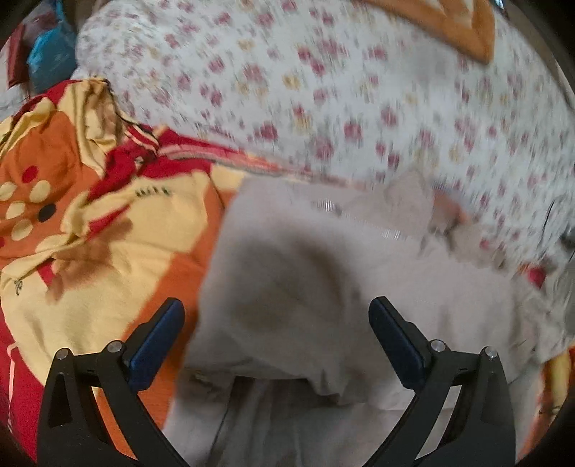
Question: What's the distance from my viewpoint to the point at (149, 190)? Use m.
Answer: ~0.209 m

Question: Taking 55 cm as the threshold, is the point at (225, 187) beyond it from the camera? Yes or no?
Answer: no

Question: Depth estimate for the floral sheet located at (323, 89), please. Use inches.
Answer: ~9.6 in

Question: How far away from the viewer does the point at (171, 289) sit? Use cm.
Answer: ~14.8 cm

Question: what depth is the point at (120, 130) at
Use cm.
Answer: ~27.3 cm

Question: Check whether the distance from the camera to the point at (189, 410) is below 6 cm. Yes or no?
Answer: no

